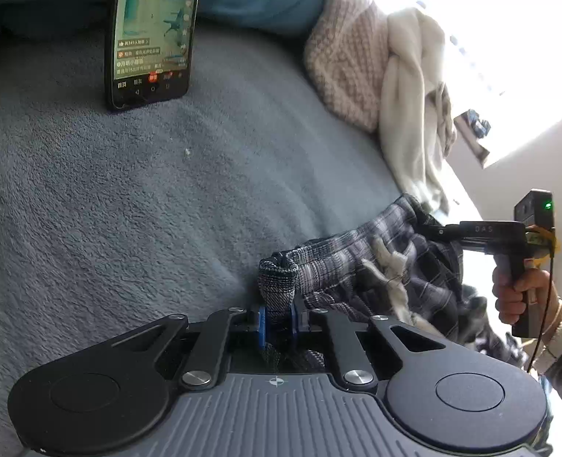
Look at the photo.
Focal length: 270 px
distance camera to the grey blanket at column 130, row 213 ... 131 millimeters.
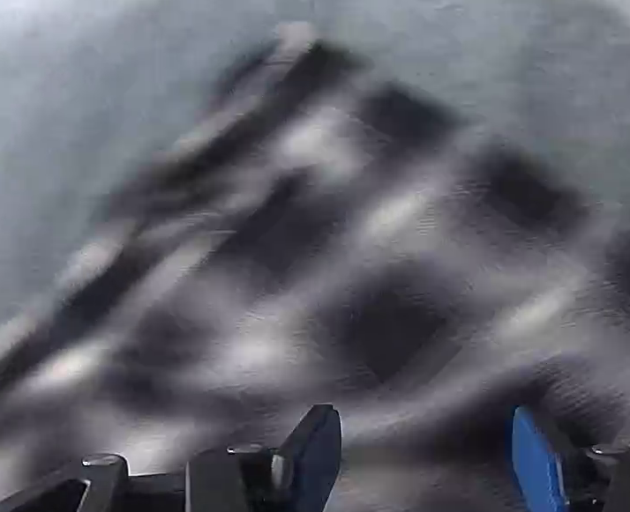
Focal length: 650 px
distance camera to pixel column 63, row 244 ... 256 millimeters.
